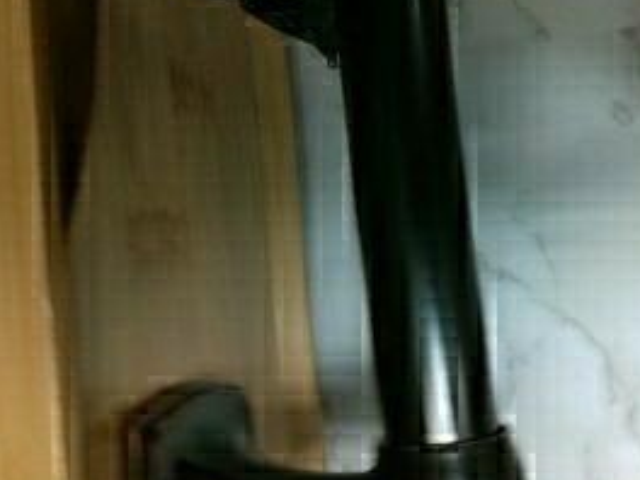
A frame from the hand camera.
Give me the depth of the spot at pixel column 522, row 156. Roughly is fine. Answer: 22 cm, roughly.
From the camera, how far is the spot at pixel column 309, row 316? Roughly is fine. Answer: About 22 cm.
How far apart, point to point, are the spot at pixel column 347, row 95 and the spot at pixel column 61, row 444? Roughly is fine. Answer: Around 8 cm, point to point.
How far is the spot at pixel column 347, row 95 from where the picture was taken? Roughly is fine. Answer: Around 14 cm.
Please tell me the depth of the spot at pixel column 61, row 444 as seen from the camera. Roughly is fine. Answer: The depth is 10 cm.
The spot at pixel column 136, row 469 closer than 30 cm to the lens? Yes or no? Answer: Yes
